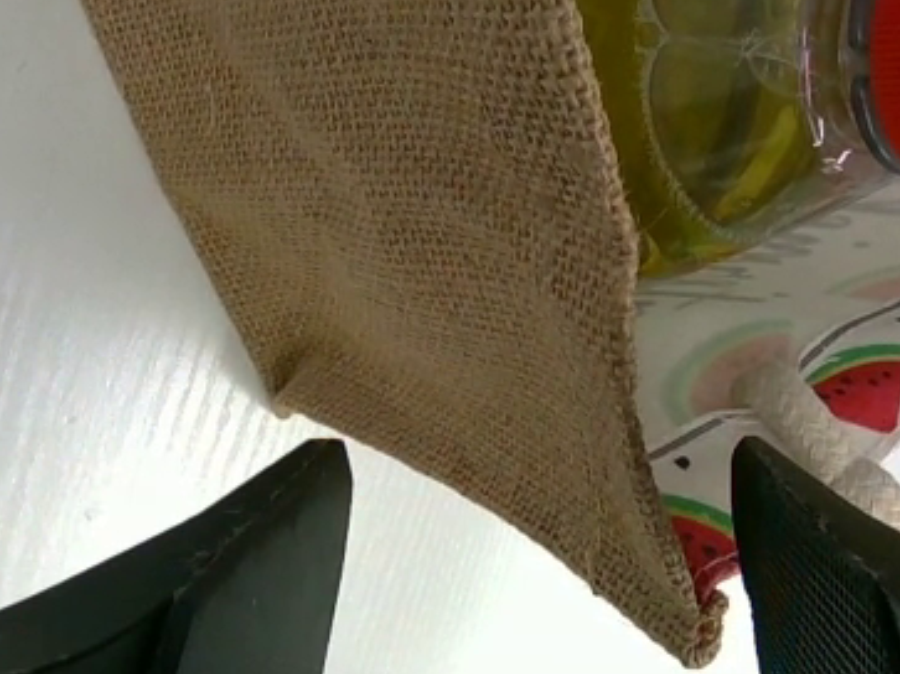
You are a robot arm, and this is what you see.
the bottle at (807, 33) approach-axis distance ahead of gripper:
1.7cm
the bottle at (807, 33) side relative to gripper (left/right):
Right
